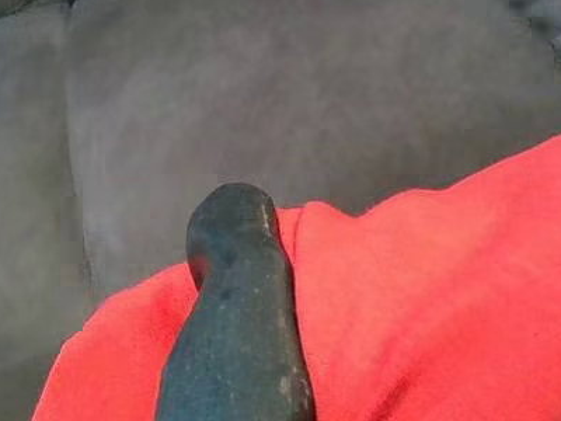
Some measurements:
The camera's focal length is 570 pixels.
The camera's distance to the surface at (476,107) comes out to 51.8cm.
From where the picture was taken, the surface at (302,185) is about 50.2cm away.
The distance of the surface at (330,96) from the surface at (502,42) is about 17.2cm.
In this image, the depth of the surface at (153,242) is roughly 49.8cm.
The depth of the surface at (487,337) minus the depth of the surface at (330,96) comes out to -47.4cm.
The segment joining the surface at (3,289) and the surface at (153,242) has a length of 14.1cm.
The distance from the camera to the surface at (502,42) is 54.8cm.
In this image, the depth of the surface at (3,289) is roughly 49.7cm.
